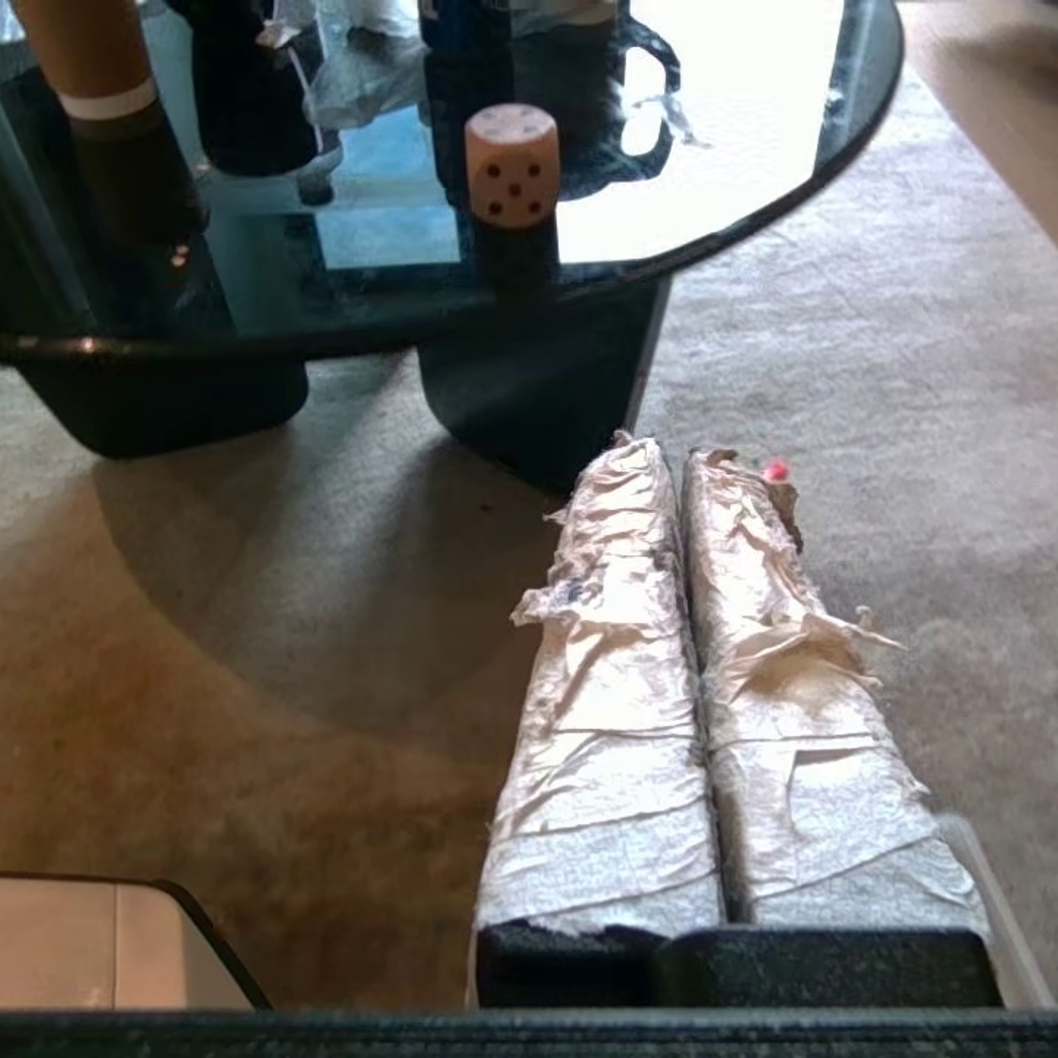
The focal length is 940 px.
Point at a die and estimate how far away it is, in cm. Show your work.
Position in the image: (512, 165)
Endpoints: (510, 103), (515, 232)
Span in pixels = √((515 - 510)² + (232 - 103)²) = 129 px
Real span ≈ 6.9 cm
Distance from the camera = focal length · real span / span in pixels = 940 · 6.9 / 129 = 50.3 cm
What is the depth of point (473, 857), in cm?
74.6
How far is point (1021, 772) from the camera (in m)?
0.795
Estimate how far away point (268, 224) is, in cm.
53.9
